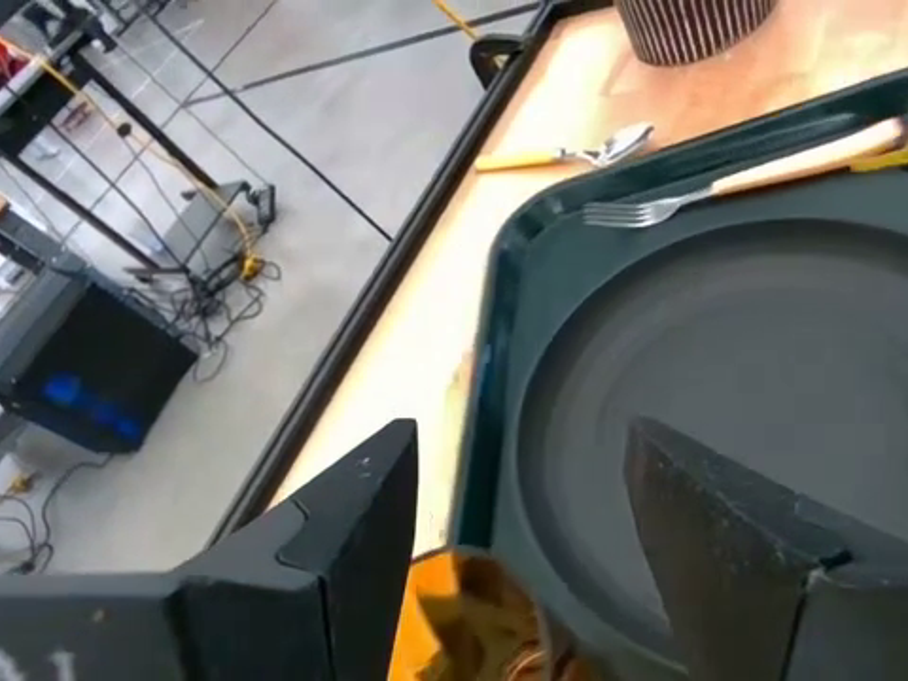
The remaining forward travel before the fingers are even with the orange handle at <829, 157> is 21 centimeters.
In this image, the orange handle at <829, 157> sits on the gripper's right.
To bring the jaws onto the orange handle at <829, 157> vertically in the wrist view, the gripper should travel 4 centimeters up.
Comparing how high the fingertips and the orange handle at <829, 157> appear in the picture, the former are lower.
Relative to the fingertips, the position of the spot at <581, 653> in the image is lower.
